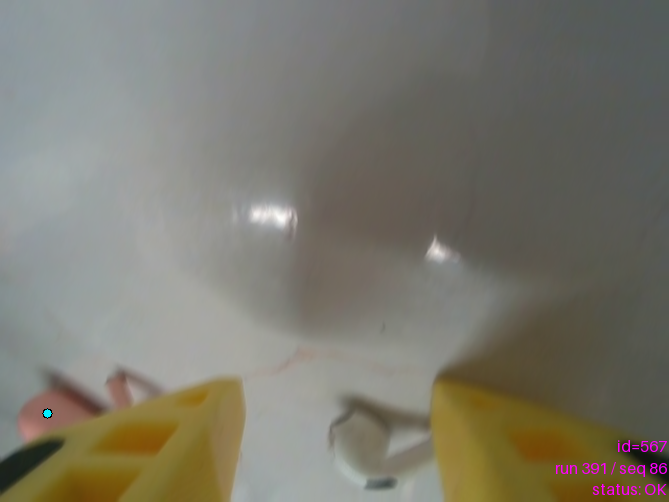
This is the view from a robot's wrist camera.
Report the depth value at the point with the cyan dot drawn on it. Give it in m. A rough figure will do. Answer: Roughly 0.17 metres.
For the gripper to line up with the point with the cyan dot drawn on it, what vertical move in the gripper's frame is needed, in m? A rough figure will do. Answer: Down 0.07 metres.
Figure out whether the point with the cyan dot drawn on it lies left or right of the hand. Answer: Left.
